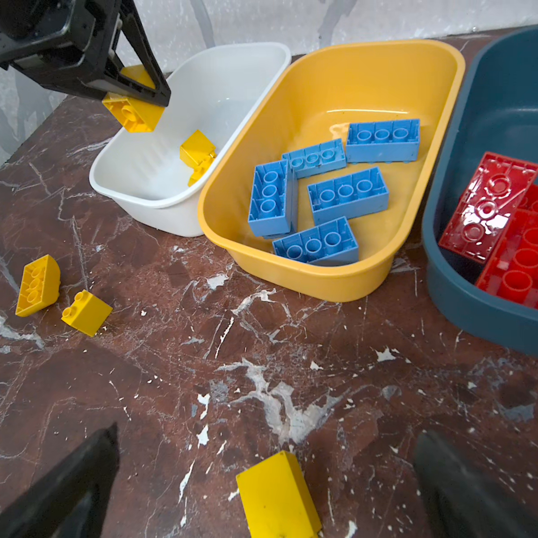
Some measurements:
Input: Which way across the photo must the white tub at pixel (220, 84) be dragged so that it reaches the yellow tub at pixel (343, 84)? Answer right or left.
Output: right
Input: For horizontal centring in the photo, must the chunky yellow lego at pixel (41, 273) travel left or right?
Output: right
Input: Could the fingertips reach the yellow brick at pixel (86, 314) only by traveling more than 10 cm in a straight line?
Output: yes
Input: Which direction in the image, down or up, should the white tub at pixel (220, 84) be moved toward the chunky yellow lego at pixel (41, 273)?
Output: down
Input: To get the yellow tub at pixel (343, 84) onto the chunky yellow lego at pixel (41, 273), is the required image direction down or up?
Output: down
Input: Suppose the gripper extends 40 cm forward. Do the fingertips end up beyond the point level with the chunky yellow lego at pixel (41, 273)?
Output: yes
